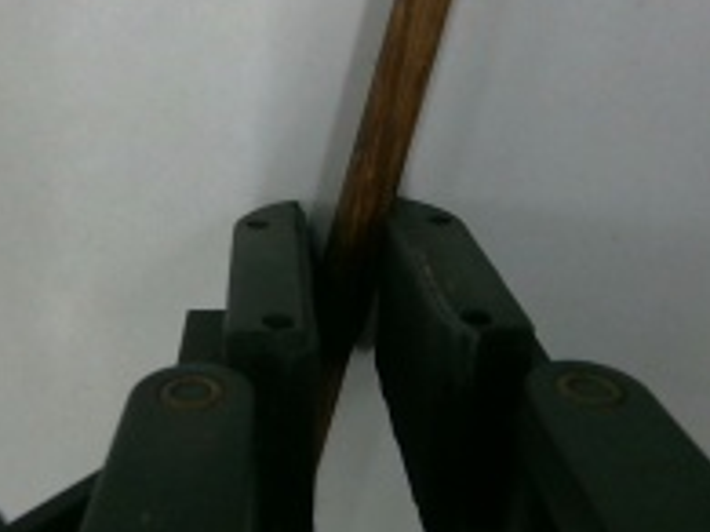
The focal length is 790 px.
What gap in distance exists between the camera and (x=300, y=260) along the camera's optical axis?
0.082m

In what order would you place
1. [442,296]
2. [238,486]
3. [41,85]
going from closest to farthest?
[238,486]
[442,296]
[41,85]

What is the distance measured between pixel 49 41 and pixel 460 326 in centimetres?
6.3

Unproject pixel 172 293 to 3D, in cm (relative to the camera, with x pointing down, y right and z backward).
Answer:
(0.4, -2.6, -11.0)

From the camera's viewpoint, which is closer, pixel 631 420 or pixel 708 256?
pixel 631 420

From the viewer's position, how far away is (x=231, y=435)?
6.1cm

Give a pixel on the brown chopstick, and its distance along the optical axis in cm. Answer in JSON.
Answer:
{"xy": [409, 49], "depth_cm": 9.9}

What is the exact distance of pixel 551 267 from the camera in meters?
0.114

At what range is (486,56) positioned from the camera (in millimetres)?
101

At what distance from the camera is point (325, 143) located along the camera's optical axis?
0.104 meters

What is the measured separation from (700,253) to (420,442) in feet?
0.186

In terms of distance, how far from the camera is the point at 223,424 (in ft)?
0.205

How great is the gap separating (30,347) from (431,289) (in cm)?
6.4

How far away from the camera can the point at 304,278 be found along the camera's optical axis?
0.079 metres

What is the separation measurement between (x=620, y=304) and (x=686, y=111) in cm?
2.8

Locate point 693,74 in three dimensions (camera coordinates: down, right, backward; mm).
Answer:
(-25, 43, -105)

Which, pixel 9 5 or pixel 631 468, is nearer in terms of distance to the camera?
pixel 631 468

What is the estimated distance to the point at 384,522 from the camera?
128 mm
